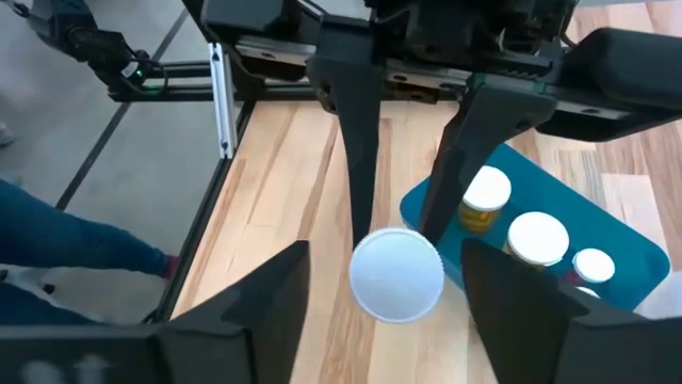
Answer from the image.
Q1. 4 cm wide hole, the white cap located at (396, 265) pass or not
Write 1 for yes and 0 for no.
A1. 1

